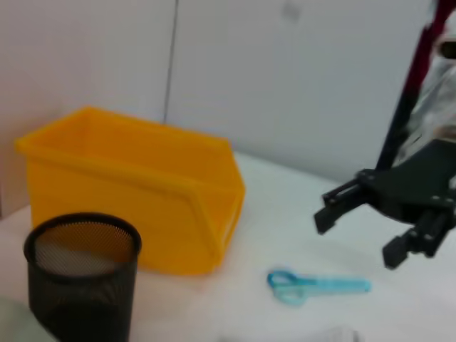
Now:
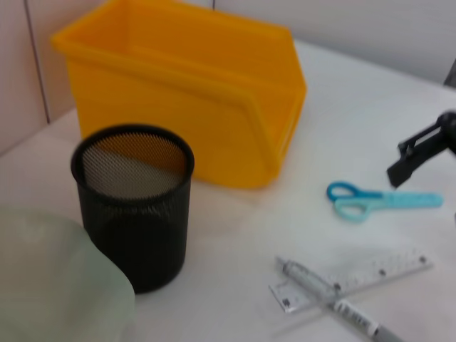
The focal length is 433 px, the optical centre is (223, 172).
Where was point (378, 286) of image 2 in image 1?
out of view
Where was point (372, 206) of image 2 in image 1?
[308, 291]
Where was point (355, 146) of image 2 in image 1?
[291, 238]
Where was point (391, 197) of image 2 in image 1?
[324, 282]
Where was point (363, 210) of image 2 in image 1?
[300, 295]
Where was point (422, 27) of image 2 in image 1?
[344, 138]
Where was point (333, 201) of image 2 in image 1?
[273, 288]
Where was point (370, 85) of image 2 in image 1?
[303, 186]
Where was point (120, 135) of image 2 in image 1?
[72, 222]
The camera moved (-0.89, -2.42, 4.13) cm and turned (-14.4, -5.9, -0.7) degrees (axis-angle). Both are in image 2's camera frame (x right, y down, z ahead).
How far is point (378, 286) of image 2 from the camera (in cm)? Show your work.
Match in image 1: out of view, so can't triangulate
Depth: about 36.7 cm
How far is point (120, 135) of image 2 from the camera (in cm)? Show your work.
Match in image 1: (72, 222)
Lens distortion: small
Without the rotation = (72, 222) rotated by (14.4, 5.9, 0.7) degrees = (120, 111)
Parallax in y = 111 - 135 = -24 px
Pixels from centre = 111 - 172 = -61 px
Depth = (focal length * move down - pixels from centre * move ahead) / parallax = (433 * (-2.42) - (-61) * 4.13) / (-24) = (-1047.86 - (-251.93)) / (-24) = -795.93 / (-24) = 33.2 cm
